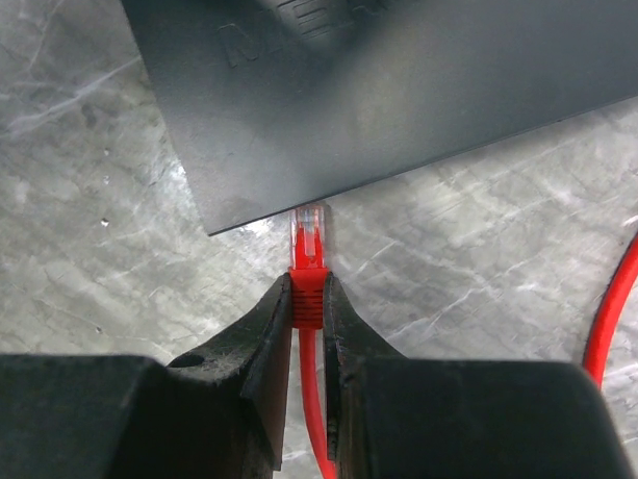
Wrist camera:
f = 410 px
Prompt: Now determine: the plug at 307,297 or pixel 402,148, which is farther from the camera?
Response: plug at 307,297

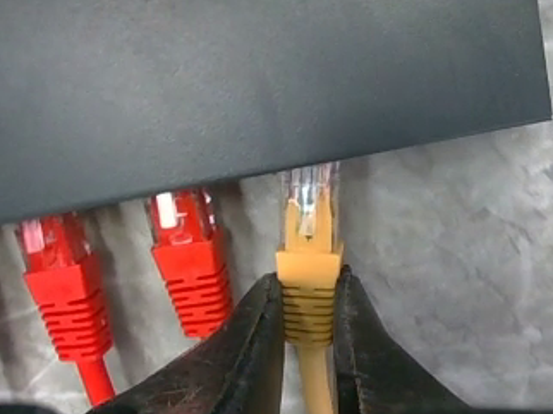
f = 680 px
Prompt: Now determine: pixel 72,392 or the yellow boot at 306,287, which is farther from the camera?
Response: pixel 72,392

